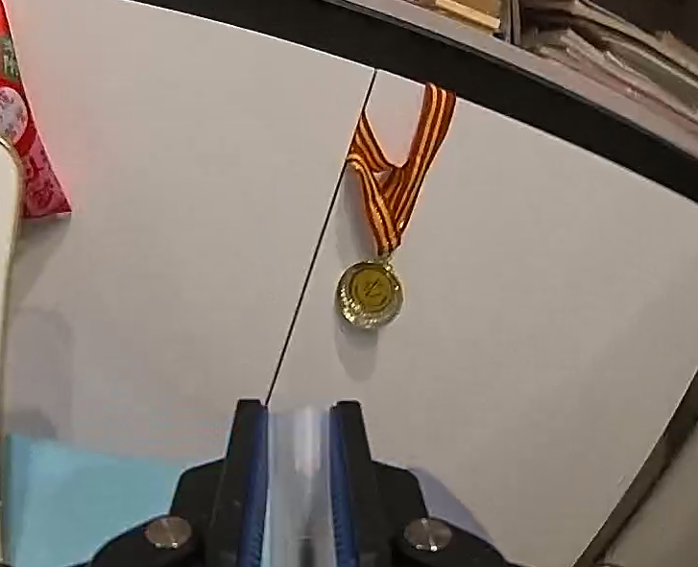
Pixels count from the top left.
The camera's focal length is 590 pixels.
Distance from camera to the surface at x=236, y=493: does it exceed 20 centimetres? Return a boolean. False
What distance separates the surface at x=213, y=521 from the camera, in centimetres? The depth is 8.4 centimetres.
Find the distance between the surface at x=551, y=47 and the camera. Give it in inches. It's roughly 25.3 inches from the lens.
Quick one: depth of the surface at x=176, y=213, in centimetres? 50.9 centimetres, roughly.
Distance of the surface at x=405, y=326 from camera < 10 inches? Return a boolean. False
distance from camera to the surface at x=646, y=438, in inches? Its depth is about 28.4 inches.
